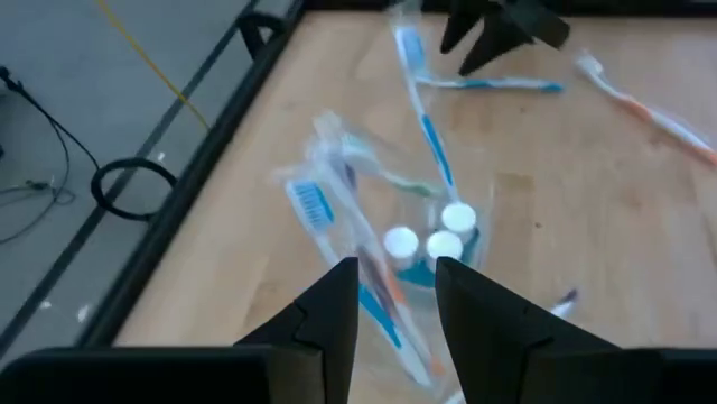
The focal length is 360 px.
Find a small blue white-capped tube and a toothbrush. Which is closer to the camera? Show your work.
Small blue white-capped tube: at (444, 245), depth: about 23.2 cm
Toothbrush: at (588, 65), depth: about 42.5 cm
Compare the depths: 23.2 < 42.5
Answer: small blue white-capped tube
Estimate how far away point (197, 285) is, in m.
0.343
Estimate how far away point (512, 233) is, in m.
0.331
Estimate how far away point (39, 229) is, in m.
1.502
